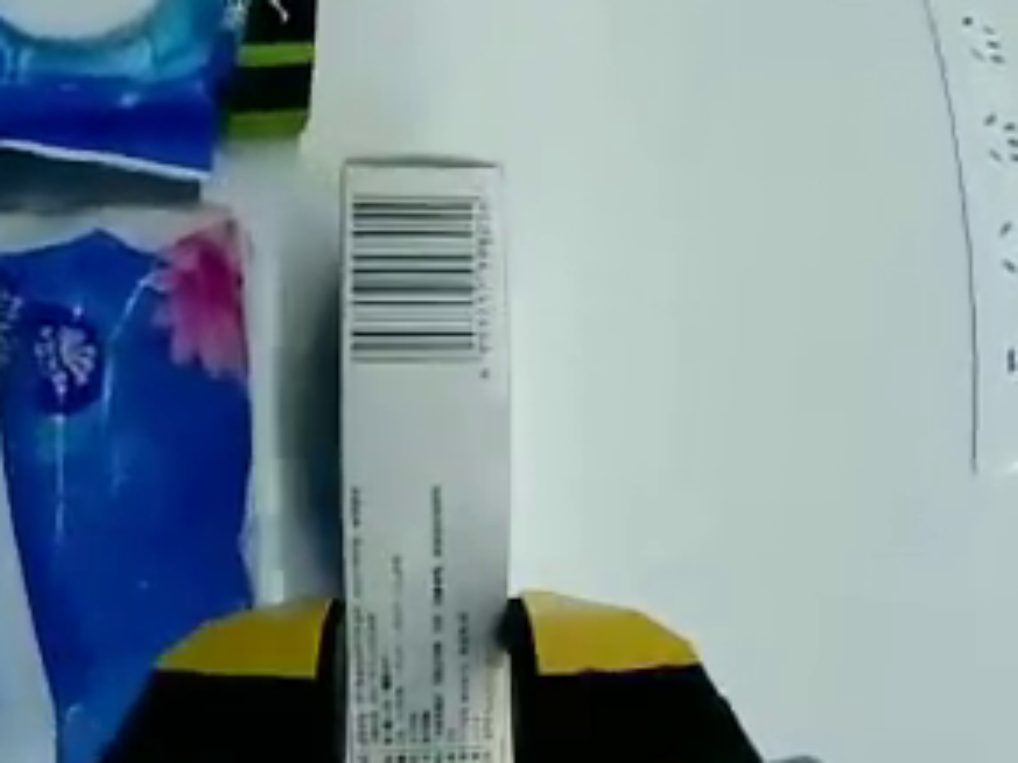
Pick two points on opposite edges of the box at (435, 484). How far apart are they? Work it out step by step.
Actual size ~ 2.7 cm
Edges: (344, 484), (509, 484)
Size in the image = 509 - 344 = 165 px
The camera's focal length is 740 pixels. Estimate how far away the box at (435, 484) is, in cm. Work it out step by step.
Depth = focal length * actual size / size in the image = 740 * 2.7 / 165 = 12.1 cm
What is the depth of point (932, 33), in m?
0.219
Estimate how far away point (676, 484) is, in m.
0.184
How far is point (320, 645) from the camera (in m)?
0.091
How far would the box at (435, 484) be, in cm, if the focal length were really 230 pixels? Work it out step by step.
Depth = focal length * actual size / size in the image = 230 * 2.7 / 165 = 3.8 cm
